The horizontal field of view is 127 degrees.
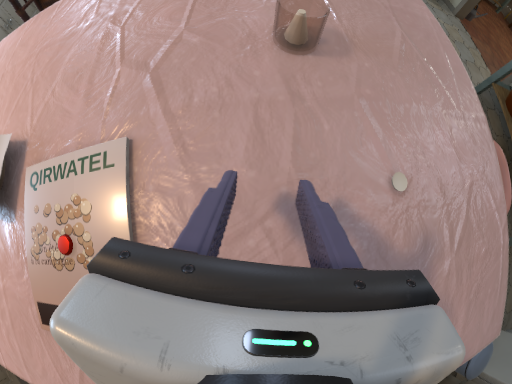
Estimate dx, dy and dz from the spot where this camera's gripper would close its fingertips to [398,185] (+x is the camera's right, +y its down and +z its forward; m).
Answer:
(0.189, -0.005, 0.074)

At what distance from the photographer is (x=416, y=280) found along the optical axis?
72 millimetres

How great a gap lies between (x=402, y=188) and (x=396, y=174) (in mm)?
22

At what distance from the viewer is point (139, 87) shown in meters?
0.299

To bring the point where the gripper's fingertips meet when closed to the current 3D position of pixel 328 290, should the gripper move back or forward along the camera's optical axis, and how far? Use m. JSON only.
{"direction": "back", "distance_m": 0.140}

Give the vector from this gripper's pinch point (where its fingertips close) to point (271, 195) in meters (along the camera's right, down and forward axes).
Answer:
(0.009, 0.008, 0.071)

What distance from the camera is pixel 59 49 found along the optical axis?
12.57 inches

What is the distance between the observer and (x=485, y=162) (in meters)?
0.300

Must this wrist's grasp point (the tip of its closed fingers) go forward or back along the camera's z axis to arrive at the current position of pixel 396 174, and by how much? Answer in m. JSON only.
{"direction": "forward", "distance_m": 0.076}

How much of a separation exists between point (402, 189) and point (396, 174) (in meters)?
0.023

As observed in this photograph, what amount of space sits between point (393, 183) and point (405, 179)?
24mm

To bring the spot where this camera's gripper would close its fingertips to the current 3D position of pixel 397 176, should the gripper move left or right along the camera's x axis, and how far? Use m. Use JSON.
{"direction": "right", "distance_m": 0.189}

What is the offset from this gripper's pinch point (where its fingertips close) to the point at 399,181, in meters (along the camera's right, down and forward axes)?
(0.192, -0.011, 0.075)

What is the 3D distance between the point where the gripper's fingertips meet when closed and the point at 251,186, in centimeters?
7.4

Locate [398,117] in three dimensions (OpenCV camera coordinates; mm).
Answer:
(223, -117, 303)

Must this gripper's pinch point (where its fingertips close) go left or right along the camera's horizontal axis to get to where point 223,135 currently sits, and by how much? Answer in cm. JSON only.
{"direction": "left", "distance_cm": 5.2}

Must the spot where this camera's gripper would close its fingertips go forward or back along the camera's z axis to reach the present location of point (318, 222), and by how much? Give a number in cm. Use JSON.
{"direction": "back", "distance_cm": 7.5}

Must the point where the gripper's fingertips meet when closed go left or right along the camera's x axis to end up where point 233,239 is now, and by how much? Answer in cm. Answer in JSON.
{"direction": "left", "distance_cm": 3.7}

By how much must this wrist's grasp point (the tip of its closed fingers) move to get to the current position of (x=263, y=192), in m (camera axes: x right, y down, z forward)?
(-0.001, 0.005, 0.071)

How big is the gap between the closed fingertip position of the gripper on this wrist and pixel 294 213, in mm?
82
